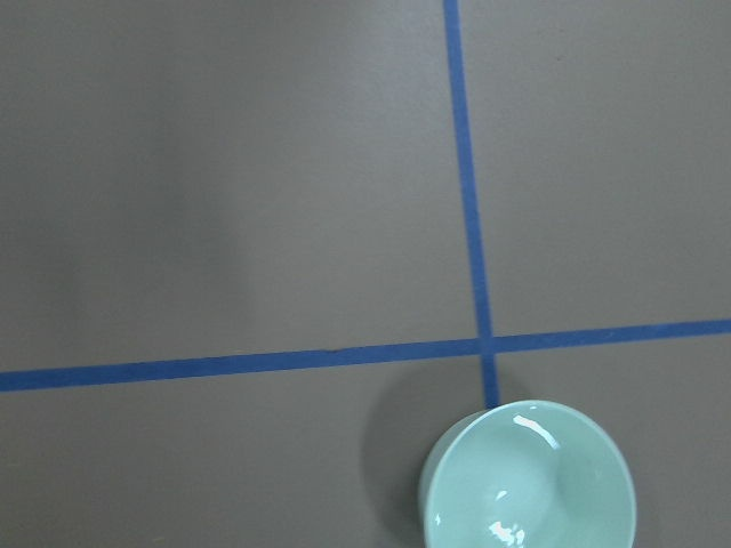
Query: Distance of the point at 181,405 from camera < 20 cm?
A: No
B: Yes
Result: A
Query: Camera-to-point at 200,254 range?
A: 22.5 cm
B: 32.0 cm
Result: B
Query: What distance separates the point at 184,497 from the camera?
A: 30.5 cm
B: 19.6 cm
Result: A
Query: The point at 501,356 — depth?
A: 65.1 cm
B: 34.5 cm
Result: B
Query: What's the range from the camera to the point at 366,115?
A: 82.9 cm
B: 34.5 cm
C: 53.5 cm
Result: B
